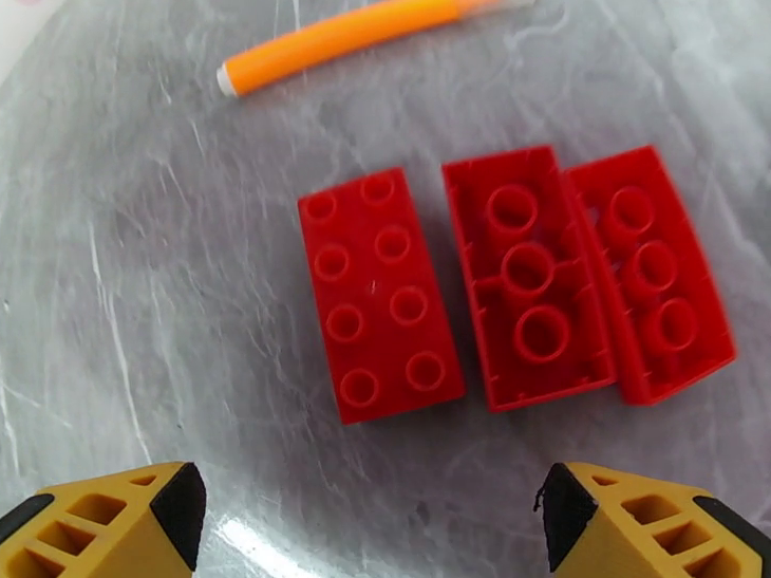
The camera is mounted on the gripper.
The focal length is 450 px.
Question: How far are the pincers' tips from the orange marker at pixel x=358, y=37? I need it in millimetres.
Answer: about 151 millimetres

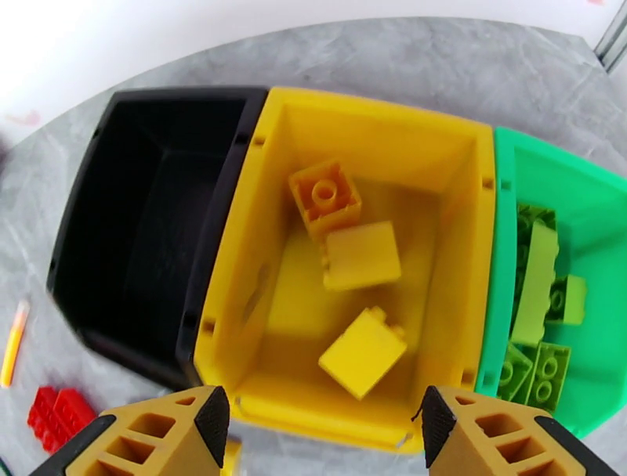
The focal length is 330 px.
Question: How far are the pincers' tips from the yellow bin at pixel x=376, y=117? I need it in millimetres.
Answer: about 130 millimetres

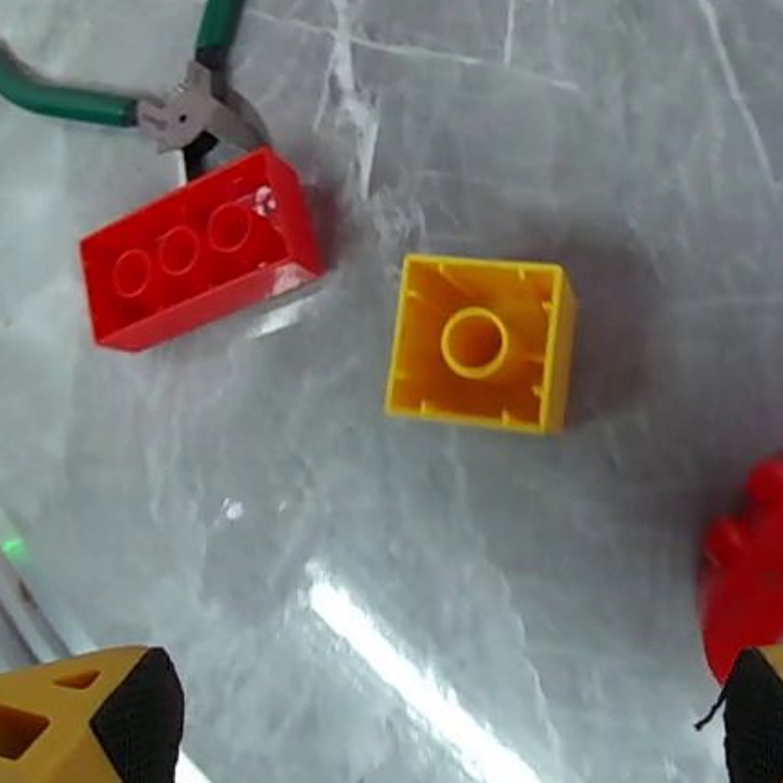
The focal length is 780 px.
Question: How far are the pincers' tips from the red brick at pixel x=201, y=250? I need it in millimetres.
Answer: about 134 millimetres

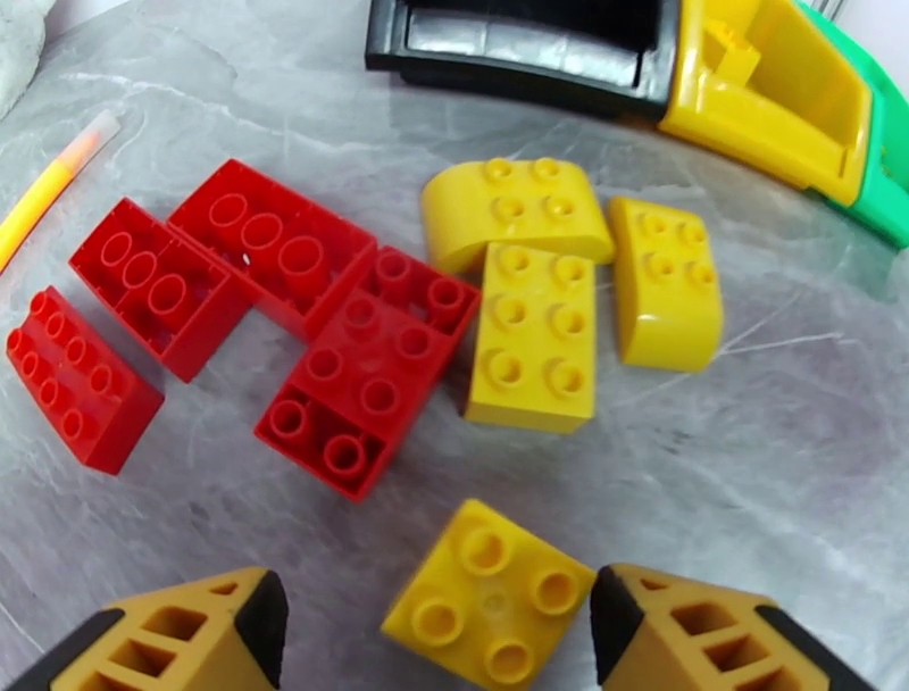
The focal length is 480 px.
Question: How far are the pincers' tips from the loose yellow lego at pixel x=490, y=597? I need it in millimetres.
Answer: about 11 millimetres

